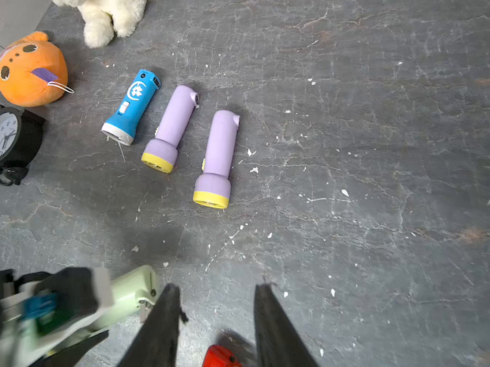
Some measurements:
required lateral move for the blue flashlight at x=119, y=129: left
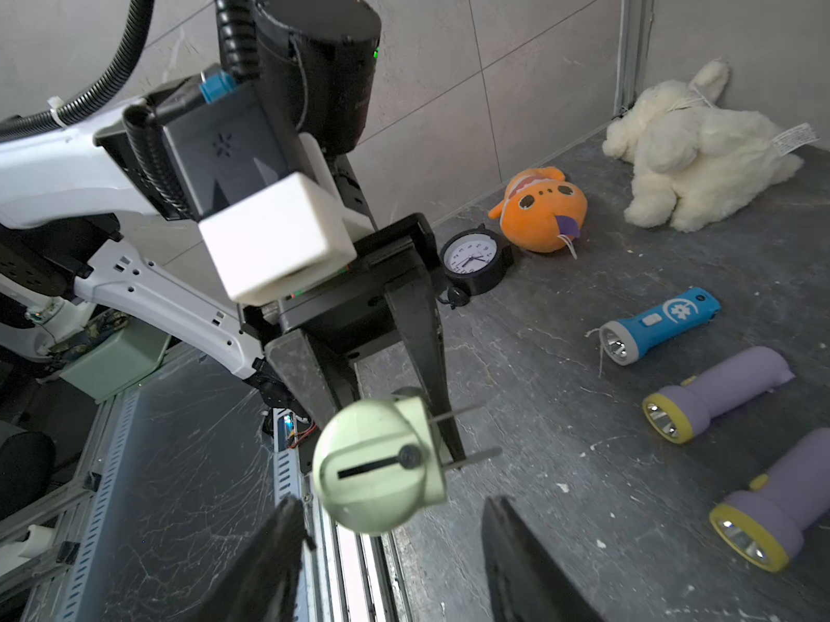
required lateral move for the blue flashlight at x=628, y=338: right
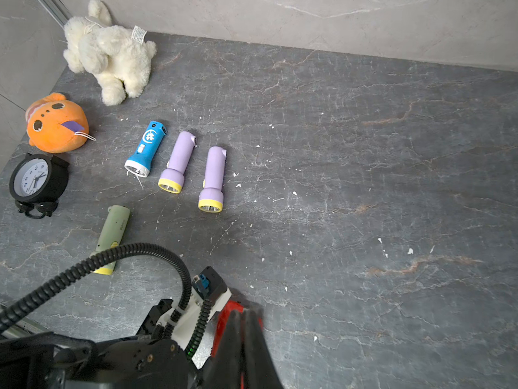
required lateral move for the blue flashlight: left
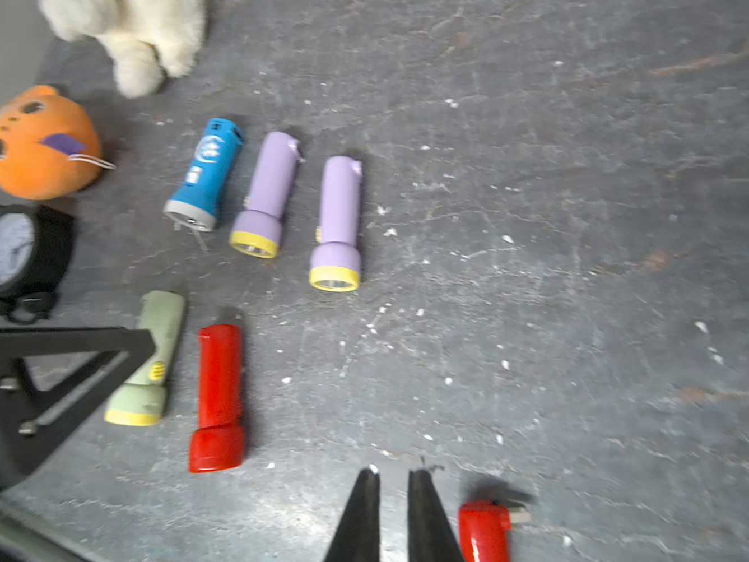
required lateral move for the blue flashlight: left
